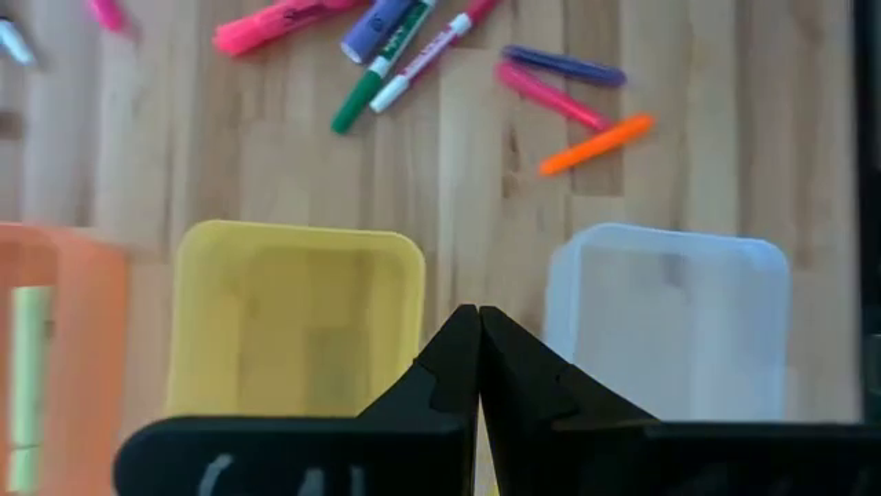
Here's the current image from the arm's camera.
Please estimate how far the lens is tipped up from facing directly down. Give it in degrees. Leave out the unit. 5
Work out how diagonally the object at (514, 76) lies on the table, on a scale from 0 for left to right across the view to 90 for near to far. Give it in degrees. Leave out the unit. 29
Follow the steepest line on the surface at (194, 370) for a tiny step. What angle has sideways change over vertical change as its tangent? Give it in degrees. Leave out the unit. 1
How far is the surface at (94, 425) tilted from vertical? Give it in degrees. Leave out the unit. 5
